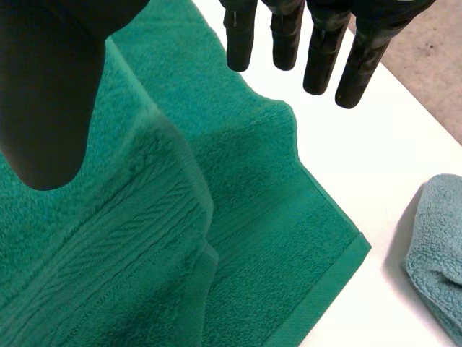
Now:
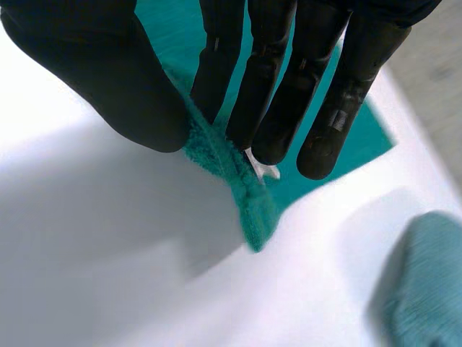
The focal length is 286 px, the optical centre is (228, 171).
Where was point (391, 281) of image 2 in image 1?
[405, 241]
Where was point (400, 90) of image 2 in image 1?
[393, 74]
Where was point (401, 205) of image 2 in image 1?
[407, 175]
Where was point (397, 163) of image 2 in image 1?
[398, 138]
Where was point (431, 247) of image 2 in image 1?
[432, 202]
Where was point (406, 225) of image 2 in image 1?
[414, 191]
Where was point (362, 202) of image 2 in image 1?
[366, 176]
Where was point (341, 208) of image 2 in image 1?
[345, 183]
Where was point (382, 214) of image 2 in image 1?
[388, 184]
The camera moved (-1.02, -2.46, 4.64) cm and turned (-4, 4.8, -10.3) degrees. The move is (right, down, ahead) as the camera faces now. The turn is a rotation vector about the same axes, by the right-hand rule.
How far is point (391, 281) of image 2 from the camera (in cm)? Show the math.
Match in image 1: (405, 241)
Lens distortion: small
With the camera's turn undone = (405, 241) rotated by (4, -4.8, 10.3) degrees = (358, 244)
Disparity in y = 244 − 281 = -37 px
Pixels from centre = 244 − 171 = 73 px
Depth = (focal length × move down − pixels from centre × move ahead) / disparity = (286 × (-2.46) − 73 × 4.64) / (-37) = (-703.56 − 338.72) / (-37) = -1042.28 / (-37) = 28.2 cm
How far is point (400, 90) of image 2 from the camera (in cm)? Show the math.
Match in image 1: (393, 74)
Lens distortion: small
With the camera's turn undone = (393, 74) rotated by (4, -4.8, 10.3) degrees = (382, 85)
Disparity in x = 382 − 400 = -18 px
Pixels from centre = 382 − 228 = 154 px
Depth = (focal length × move right − pixels from centre × move ahead) / disparity = (286 × (-1.02) − 154 × 4.64) / (-18) = (-291.72 − 714.56) / (-18) = -1006.28 / (-18) = 55.9 cm
